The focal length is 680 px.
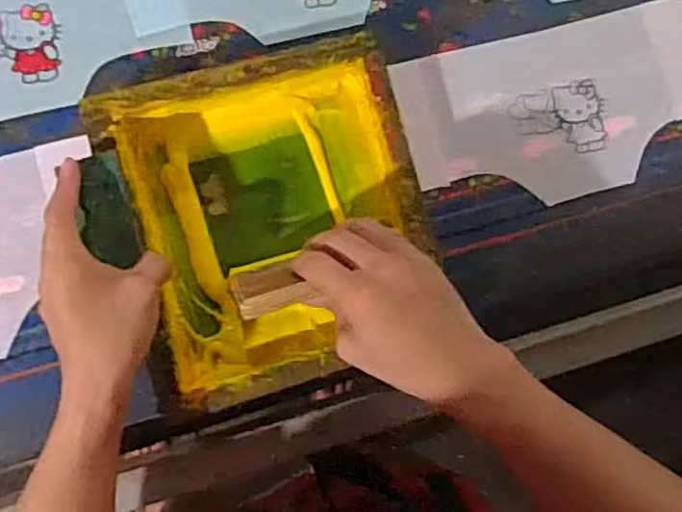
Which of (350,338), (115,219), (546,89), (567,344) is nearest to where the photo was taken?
(350,338)

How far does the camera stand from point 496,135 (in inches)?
23.00

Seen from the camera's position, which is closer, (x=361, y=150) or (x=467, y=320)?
(x=467, y=320)

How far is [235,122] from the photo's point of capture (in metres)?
0.556

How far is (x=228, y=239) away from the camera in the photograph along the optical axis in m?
0.550

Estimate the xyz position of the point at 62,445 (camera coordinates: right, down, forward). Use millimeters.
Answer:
(-170, 115, 418)

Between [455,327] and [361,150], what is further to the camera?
[361,150]

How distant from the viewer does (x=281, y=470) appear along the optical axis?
0.550 meters

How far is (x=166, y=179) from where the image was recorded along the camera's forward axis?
0.544 m

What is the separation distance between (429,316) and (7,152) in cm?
35.9

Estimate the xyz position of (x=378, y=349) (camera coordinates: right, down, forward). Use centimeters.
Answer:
(2.3, 5.8, 42.0)

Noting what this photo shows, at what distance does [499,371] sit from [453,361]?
3.3 cm

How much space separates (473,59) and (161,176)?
0.281 metres

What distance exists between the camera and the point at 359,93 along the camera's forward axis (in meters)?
0.561

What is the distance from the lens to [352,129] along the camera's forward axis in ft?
1.853

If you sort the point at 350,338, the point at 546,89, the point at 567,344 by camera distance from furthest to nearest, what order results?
the point at 546,89 → the point at 567,344 → the point at 350,338

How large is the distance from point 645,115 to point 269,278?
0.370 metres

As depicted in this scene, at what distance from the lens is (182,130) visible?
548 mm

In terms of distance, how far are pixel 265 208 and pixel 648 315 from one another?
312 millimetres

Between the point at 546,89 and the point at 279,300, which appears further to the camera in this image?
the point at 546,89

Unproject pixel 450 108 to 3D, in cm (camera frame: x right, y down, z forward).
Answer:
(9.3, -12.5, 58.1)

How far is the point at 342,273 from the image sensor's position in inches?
16.65

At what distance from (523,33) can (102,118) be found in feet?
1.180
